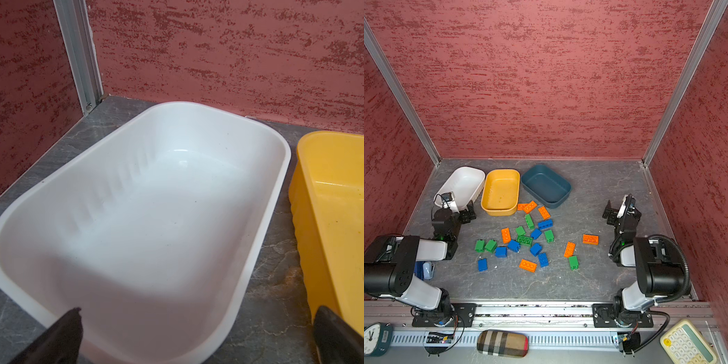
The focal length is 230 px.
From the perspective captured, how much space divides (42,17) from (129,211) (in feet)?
1.011

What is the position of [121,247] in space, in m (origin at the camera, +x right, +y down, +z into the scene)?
(-0.055, 0.057, 0.219)

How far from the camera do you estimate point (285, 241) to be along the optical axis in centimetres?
22.7

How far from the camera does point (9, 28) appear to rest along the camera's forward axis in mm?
311

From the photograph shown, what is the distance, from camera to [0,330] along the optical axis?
0.572 feet

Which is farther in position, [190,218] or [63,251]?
[190,218]

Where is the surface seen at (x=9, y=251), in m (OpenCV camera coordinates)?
(-0.109, 0.041, 0.156)

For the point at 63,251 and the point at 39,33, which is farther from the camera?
the point at 39,33

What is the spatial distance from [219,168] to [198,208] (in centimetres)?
7.0

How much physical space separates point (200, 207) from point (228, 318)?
142 millimetres

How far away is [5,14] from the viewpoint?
0.302 meters

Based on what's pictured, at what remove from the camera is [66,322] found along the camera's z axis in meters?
0.086

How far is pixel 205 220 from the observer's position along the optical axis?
9.47 inches

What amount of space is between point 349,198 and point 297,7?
0.844 ft

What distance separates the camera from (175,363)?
0.104m

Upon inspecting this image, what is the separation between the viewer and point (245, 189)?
270 mm

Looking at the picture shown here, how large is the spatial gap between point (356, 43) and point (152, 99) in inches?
13.64

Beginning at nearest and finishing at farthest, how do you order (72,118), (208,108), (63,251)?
1. (63,251)
2. (208,108)
3. (72,118)

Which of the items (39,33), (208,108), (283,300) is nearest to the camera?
(283,300)

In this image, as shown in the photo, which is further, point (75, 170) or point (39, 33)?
point (39, 33)

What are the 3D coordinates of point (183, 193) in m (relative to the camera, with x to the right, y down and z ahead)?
(0.002, 0.013, 0.267)

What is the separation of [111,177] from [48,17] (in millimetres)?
283

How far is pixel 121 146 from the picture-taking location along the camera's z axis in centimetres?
24.6
